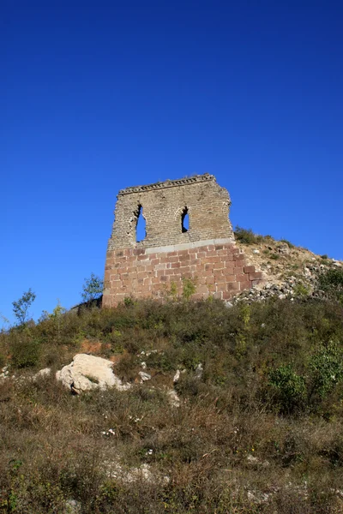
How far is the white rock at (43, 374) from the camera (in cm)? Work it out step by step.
Edges: (33, 376), (51, 371)
Actual size ≈ 42.7 cm
Size in the image = √((51 - 33)² + (376 - 371)²) = 19 px
Focal length ≈ 430 px
Depth = focal length × actual size / size in the image = 430 × 42.7 / 19 = 966.4 cm
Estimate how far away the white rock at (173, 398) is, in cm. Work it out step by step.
Edges: (169, 389), (177, 407)
Actual size ≈ 40.2 cm
Size in the image = √((177 - 169)² + (407 - 389)²) = 20 px
Depth = focal length × actual size / size in the image = 430 × 40.2 / 20 = 864.3 cm
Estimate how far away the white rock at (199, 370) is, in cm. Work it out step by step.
Edges: (201, 363), (197, 378)
Actual size ≈ 36.6 cm
Size in the image = √((201 - 197)² + (378 - 363)²) = 16 px
Depth = focal length × actual size / size in the image = 430 × 36.6 / 16 = 983.6 cm
